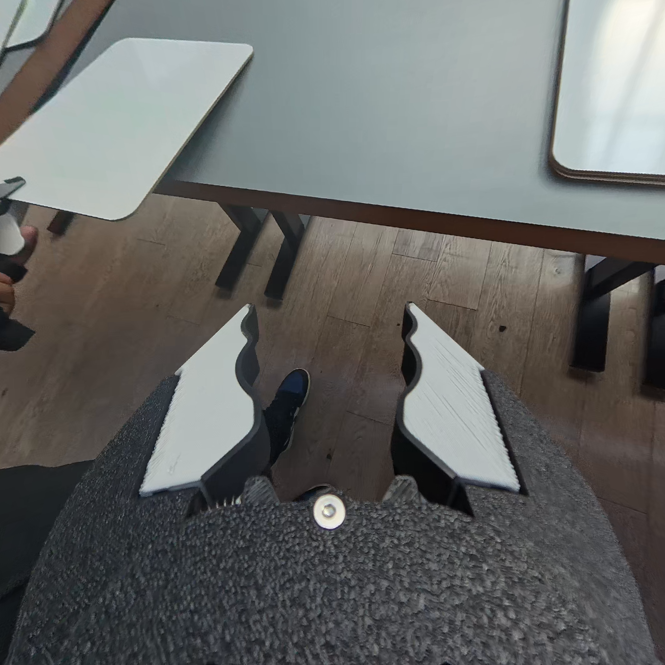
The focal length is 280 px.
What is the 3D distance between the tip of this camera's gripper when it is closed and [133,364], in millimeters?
1282

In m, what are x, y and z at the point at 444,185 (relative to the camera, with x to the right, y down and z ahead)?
(0.108, -0.141, 0.269)

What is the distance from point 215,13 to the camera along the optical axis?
41.5 cm

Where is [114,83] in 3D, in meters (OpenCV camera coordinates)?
(-0.293, -0.334, 0.375)

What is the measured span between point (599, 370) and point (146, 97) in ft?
3.856

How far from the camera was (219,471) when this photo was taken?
6.3 cm

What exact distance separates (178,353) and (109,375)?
314mm

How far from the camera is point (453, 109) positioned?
0.291m

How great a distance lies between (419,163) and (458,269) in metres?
0.800

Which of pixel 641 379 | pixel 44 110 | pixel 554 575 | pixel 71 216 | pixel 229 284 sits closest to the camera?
pixel 554 575

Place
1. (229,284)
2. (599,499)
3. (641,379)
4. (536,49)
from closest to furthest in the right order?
(536,49) → (599,499) → (641,379) → (229,284)

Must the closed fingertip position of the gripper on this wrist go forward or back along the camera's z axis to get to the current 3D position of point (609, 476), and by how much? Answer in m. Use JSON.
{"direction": "forward", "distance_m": 0.607}

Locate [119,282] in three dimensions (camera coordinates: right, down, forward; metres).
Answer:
(-0.962, -0.224, 1.259)

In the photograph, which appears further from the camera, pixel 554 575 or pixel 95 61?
pixel 95 61

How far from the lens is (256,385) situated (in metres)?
1.017

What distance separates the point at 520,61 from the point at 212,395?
1.429 ft

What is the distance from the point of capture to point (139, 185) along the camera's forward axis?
0.945 ft

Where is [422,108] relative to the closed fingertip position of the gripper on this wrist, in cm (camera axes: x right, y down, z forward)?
(9.7, -22.5, 14.6)

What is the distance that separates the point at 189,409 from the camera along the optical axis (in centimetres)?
7.7

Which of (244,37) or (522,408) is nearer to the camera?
(522,408)

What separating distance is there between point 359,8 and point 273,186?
0.281 meters

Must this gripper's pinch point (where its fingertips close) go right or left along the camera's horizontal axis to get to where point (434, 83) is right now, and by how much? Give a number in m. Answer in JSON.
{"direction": "right", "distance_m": 0.112}

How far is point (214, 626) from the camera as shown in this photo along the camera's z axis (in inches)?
1.54

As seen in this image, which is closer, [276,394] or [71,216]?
[276,394]

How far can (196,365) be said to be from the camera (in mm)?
92

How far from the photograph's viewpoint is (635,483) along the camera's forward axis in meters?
0.744

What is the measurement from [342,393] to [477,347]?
46.9 centimetres
